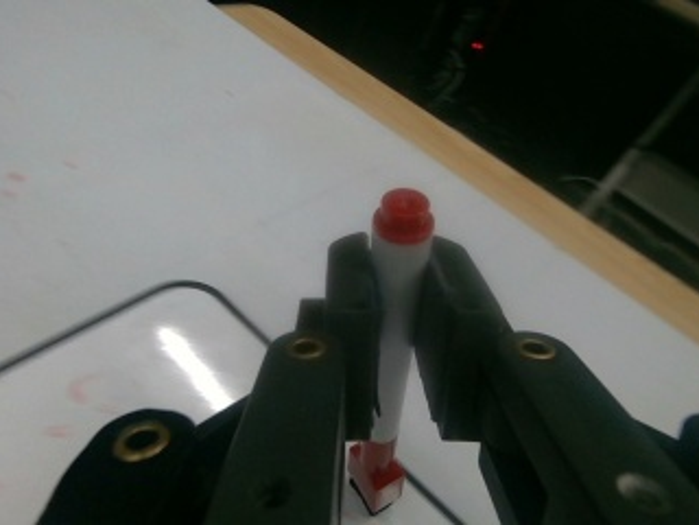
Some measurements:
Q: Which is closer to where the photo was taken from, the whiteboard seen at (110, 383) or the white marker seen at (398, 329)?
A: white marker
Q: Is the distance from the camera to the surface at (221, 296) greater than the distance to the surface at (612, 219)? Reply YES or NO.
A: NO.
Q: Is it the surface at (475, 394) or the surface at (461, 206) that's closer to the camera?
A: surface at (475, 394)
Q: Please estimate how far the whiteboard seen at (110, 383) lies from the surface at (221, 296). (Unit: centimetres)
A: 5.5
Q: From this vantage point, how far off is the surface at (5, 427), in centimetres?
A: 14.5
